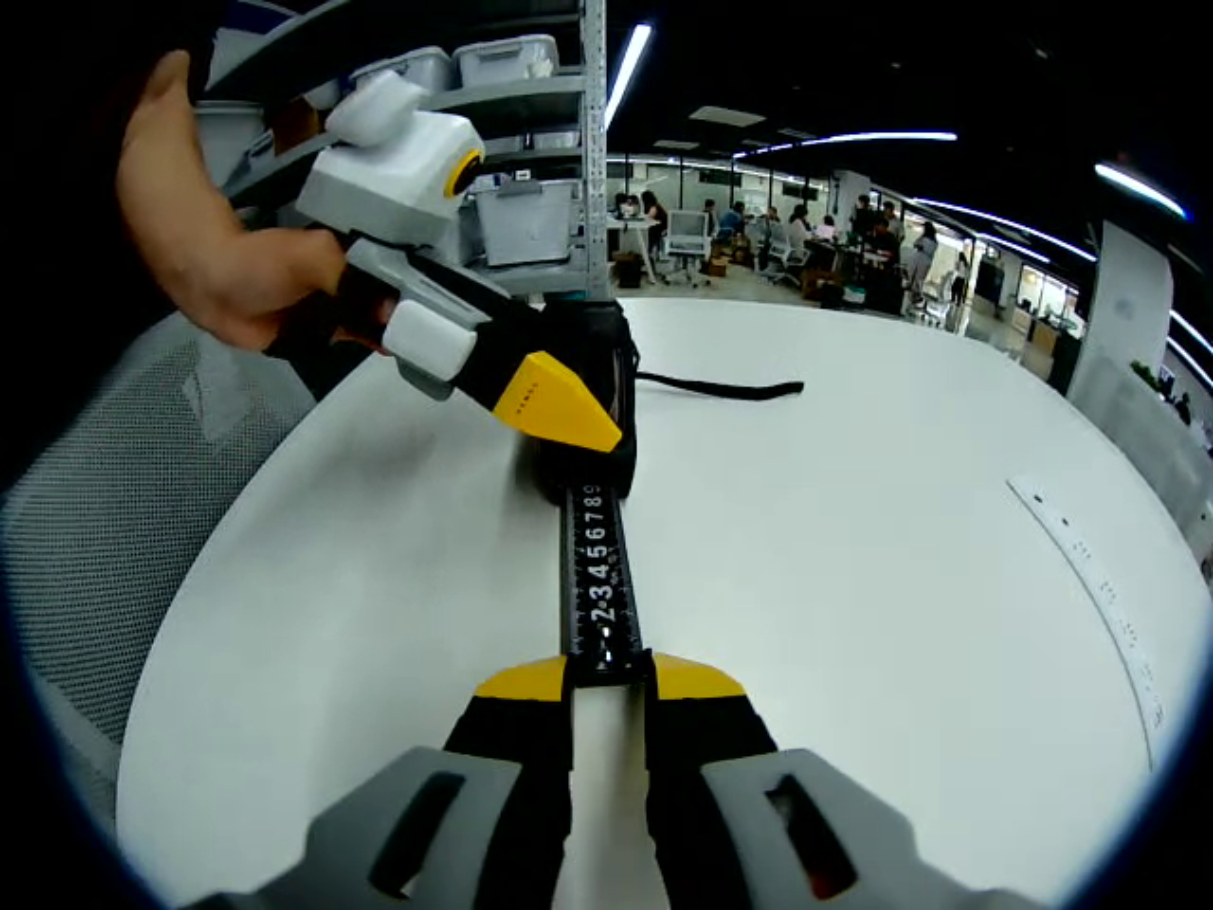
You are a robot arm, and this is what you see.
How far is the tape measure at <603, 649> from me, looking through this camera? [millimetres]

116

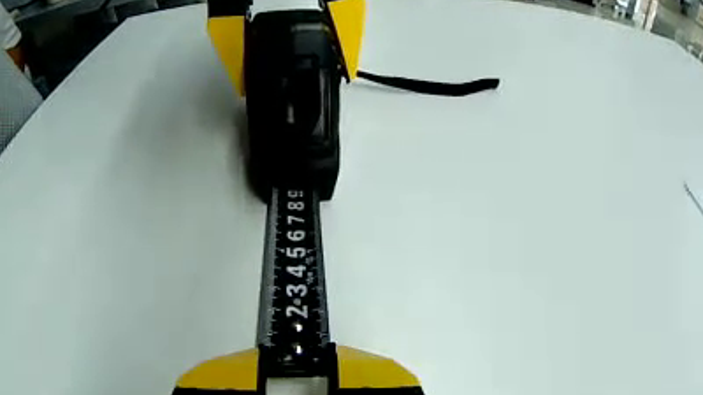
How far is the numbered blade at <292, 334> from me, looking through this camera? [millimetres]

126

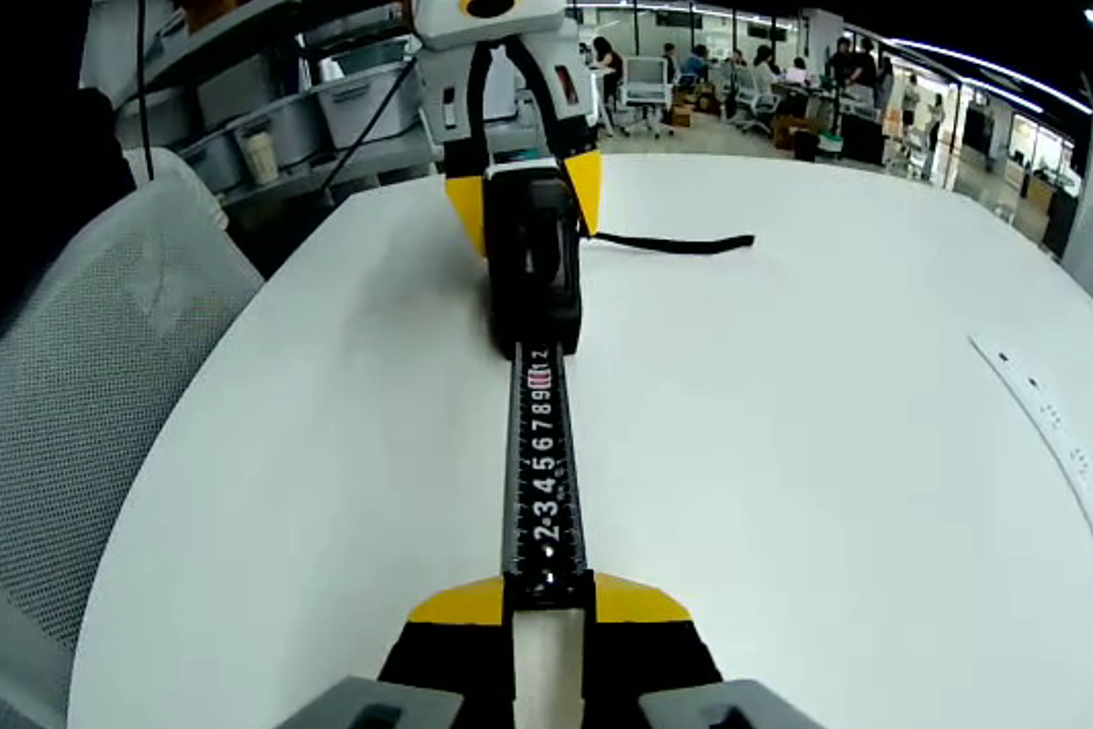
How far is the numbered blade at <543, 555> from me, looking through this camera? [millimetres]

128

